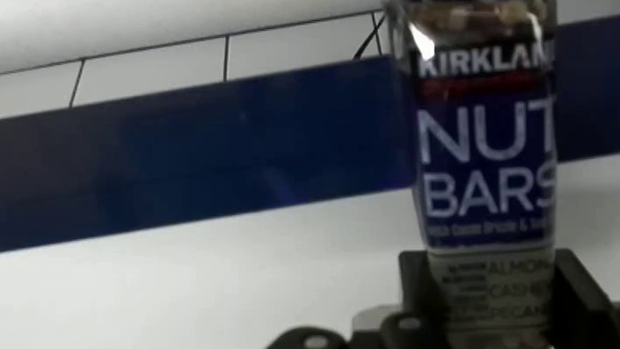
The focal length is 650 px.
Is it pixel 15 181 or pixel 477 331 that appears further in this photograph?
pixel 15 181

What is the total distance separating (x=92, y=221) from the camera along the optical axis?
221mm

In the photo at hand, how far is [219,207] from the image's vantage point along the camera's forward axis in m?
0.214

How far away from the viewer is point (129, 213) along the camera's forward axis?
0.220m

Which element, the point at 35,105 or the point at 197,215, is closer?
the point at 197,215

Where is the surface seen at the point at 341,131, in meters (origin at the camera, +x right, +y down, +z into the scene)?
(0.011, -0.014, 0.215)

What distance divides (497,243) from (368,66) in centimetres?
9.7

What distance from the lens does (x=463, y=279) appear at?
14.7cm

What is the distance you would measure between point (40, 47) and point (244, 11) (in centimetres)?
28.7

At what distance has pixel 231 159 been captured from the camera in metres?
0.219

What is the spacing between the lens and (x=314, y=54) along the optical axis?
2.755ft

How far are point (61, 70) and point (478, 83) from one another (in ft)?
2.932

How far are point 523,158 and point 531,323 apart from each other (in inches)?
1.62

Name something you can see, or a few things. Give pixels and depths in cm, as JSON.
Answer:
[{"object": "granola bar", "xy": [489, 151], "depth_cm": 13.7}]

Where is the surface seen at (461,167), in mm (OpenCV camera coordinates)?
(33, -2, 139)

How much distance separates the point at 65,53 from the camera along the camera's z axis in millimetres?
946

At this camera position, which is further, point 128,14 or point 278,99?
point 128,14

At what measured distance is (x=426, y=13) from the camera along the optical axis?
132 mm
